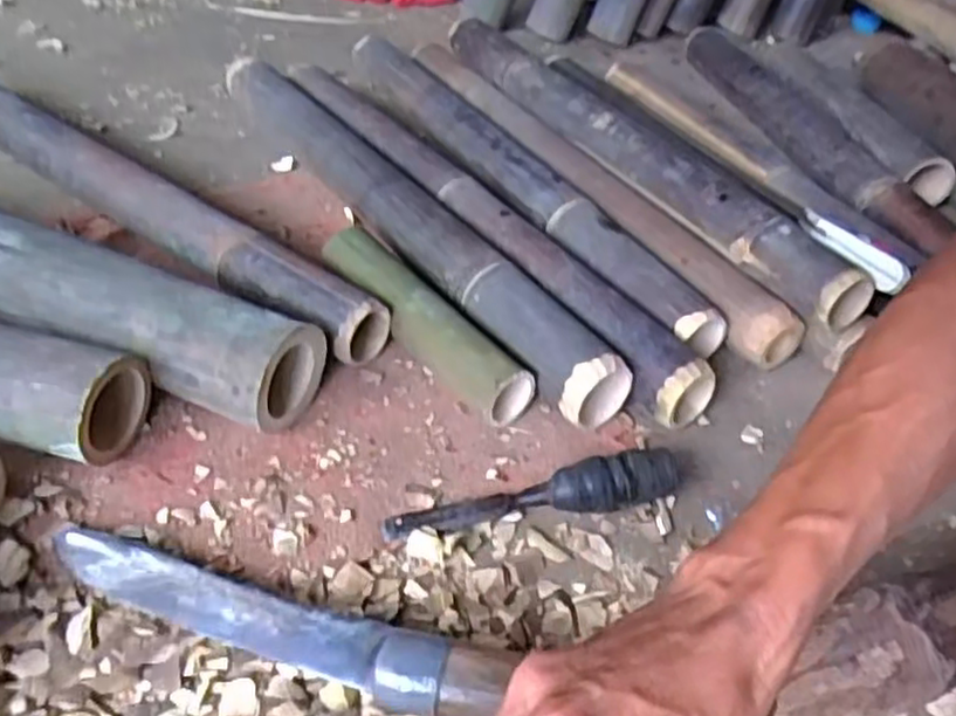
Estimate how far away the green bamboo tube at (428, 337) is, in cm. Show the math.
Opposite edges: (326, 240), (525, 411)
Physical span ≈ 21.7 cm
Span in the image = √((525 − 326)² + (411 − 240)²) = 262 px
Focal length ≈ 820 px
Distance from the camera = focal length × physical span ÷ span in the image = 820 × 21.7 ÷ 262 = 67.9 cm
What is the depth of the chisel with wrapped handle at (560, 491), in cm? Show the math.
Opposite edges: (382, 525), (685, 469)
Physical span ≈ 21.1 cm
Span in the image = √((685 − 382)² + (525 − 469)²) = 308 px
Distance from the camera = focal length × physical span ÷ span in the image = 820 × 21.1 ÷ 308 = 56.2 cm
